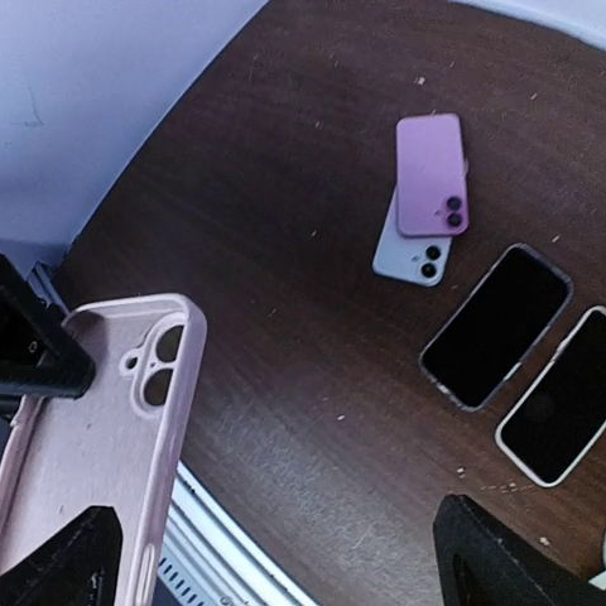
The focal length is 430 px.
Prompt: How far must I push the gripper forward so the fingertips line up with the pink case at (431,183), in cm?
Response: About 34.7 cm.

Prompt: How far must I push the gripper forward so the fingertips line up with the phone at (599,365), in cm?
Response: About 17.8 cm.

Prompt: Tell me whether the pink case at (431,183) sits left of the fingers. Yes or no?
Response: No.

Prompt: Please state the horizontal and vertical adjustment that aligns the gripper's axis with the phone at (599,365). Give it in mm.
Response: Right by 276 mm, then down by 78 mm.

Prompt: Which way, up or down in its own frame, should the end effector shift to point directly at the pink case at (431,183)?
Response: Up.

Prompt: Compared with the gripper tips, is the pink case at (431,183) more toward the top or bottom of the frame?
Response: Top.

